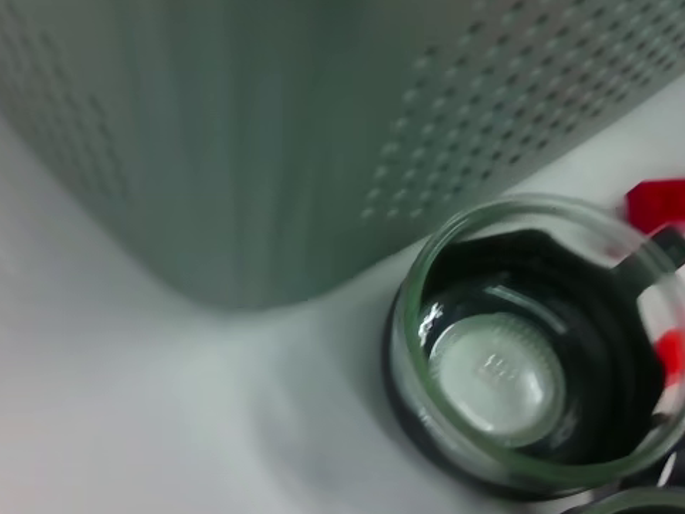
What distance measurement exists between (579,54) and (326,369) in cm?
11.0

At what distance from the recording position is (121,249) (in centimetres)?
25.6

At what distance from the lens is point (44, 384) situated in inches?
9.39

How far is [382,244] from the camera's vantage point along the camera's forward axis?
24.8cm

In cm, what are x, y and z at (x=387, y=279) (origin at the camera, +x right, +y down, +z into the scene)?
(1.4, 0.7, 26.6)

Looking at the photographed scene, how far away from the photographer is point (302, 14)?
0.425ft

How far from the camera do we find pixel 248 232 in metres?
0.194

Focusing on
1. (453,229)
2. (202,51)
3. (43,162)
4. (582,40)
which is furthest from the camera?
(43,162)

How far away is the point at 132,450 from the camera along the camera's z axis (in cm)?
23.4

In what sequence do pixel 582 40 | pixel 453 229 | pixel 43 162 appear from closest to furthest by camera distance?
pixel 582 40 < pixel 453 229 < pixel 43 162

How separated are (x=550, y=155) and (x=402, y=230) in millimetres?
56

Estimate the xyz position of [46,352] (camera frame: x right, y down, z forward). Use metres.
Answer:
(-0.084, 0.027, 0.242)

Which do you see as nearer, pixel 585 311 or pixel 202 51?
pixel 202 51

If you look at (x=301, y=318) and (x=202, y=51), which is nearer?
(x=202, y=51)

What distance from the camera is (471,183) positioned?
0.245 meters

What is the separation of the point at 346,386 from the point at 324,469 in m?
0.024

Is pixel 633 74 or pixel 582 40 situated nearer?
pixel 582 40

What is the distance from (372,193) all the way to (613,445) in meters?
0.094

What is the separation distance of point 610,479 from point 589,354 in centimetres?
5.2

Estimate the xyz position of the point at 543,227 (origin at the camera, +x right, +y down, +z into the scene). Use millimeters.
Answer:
(55, -8, 242)

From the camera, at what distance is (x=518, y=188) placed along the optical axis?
0.285m

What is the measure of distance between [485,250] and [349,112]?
0.096m

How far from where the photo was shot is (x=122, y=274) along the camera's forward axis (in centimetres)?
25.5
